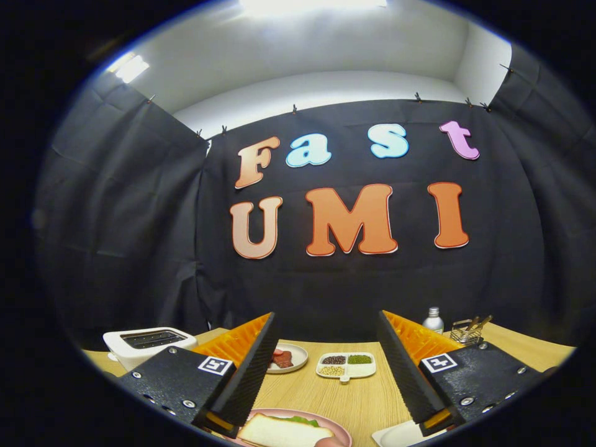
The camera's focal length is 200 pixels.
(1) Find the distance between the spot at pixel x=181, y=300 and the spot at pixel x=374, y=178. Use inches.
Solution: It's about 46.6 in.
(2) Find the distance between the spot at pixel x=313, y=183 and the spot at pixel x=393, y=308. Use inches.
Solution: It's about 27.0 in.
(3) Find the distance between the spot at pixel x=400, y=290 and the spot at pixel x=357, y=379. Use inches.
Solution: It's about 17.1 in.
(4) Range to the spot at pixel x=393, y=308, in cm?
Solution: Looks like 64.0 cm.
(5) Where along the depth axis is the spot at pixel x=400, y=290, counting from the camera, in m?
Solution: 0.648 m or so.
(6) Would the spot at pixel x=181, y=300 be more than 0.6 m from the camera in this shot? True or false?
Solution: true
